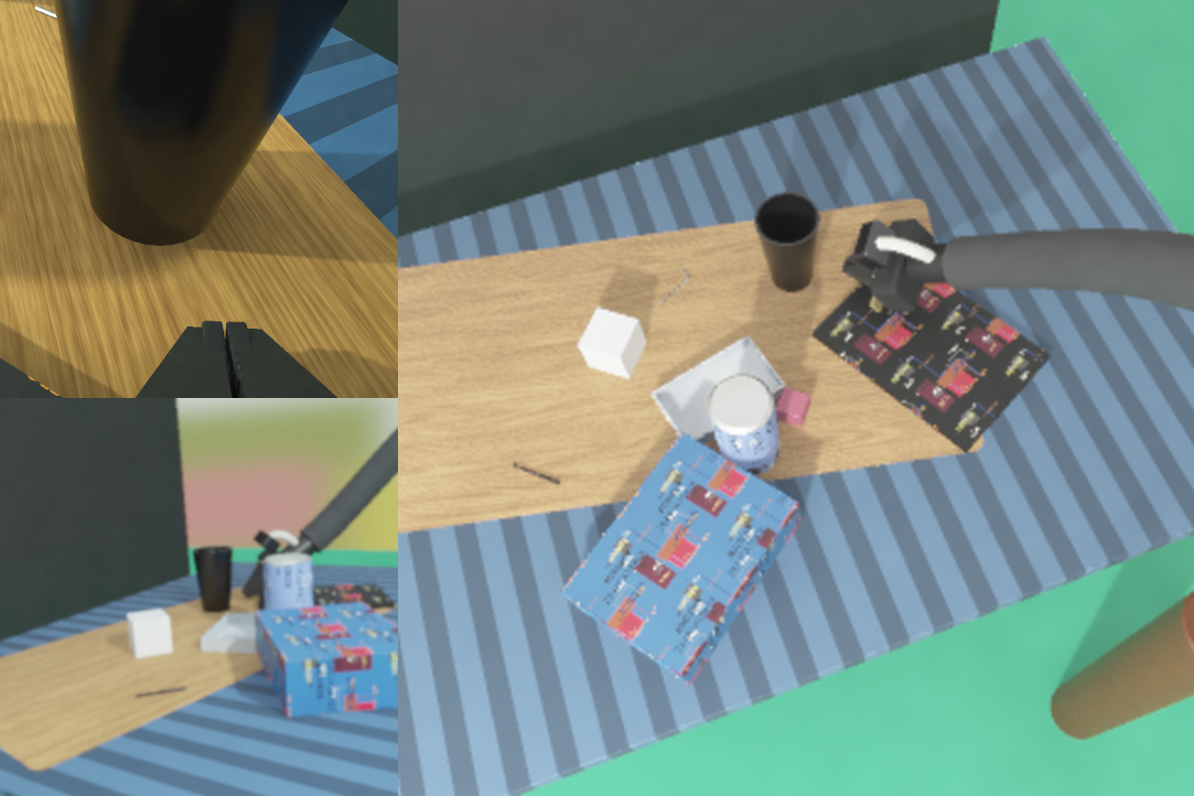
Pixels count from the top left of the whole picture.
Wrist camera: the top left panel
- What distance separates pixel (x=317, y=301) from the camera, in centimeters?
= 12.1
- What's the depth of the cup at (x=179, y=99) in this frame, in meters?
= 0.070
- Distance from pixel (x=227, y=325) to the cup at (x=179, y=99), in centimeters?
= 5.4
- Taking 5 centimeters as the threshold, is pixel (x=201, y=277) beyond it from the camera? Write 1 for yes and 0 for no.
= 1
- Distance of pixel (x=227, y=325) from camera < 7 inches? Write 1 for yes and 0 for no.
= 1
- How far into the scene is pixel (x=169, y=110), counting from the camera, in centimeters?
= 7.2
